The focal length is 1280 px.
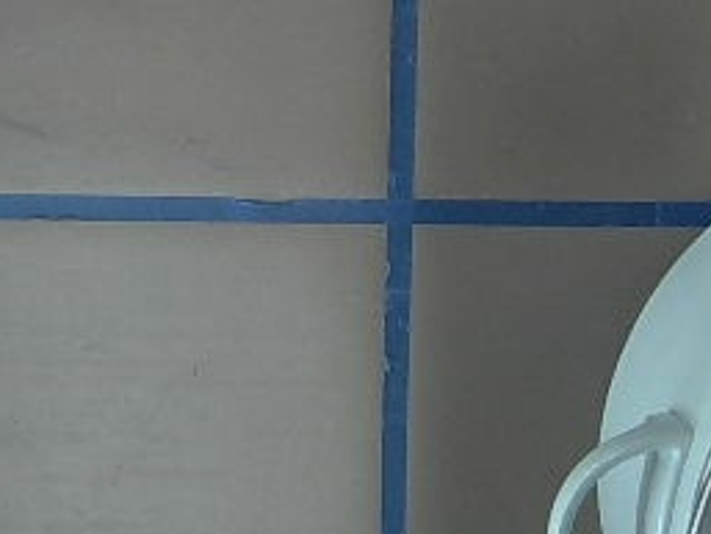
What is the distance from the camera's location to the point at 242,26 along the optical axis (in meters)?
0.480

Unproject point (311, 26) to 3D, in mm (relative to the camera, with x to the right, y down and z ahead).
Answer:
(-17, -91, 480)

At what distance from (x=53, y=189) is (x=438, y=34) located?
0.159 metres

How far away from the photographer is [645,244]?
49.4 centimetres

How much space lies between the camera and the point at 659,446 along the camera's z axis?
0.382m

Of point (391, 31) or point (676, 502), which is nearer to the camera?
point (676, 502)

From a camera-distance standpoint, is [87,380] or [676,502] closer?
[676,502]

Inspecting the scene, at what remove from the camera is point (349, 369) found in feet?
1.648

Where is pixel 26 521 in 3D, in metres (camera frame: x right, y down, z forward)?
(-0.133, 0.102, 0.513)

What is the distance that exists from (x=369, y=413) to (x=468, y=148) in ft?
0.365

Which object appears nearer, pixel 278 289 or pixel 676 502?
pixel 676 502

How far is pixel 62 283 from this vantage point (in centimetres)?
49.7

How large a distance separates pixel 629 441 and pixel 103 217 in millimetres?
221

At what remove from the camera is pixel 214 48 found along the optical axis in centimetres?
48.1

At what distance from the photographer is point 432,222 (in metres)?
0.493

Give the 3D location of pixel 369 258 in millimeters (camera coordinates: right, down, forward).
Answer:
(5, -3, 495)

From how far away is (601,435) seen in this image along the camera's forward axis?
1.527 feet

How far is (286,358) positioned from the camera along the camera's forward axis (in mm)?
502

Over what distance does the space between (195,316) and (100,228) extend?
1.97 inches

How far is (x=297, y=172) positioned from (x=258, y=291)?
49 mm

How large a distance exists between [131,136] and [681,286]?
0.689 feet
